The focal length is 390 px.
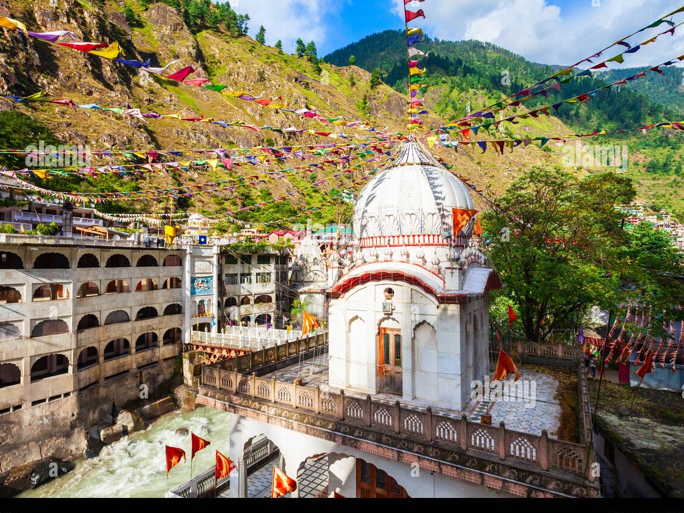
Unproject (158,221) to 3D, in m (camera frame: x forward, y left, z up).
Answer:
(48.39, 23.18, 4.41)

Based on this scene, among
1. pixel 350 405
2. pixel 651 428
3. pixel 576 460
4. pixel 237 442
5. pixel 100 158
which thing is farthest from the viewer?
pixel 100 158

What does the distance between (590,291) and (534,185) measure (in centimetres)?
846

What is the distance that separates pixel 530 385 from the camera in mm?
16532

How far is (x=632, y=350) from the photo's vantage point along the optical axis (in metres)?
24.9

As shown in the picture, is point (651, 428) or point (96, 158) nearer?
point (651, 428)

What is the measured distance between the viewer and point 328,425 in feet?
38.2

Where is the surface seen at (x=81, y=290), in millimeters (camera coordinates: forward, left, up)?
(30497, 21034, -2716)

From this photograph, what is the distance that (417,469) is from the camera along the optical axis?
34.8 ft

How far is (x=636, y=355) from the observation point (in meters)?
25.1

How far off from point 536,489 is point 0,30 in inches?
4379

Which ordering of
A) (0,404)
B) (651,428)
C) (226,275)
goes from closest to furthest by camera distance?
(651,428) < (0,404) < (226,275)

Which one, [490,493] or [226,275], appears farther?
[226,275]

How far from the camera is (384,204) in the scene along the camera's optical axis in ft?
52.3

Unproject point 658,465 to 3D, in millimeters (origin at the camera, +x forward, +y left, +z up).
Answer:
(14710, -11591, -7652)

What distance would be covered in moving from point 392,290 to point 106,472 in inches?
991

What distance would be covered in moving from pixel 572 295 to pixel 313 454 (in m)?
18.0

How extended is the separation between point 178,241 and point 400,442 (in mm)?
36258

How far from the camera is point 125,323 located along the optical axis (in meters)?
32.5

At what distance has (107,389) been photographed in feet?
99.3

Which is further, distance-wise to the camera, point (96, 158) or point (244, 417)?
point (96, 158)

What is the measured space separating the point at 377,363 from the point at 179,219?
4611 centimetres

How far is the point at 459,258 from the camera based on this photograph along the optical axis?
14904 millimetres
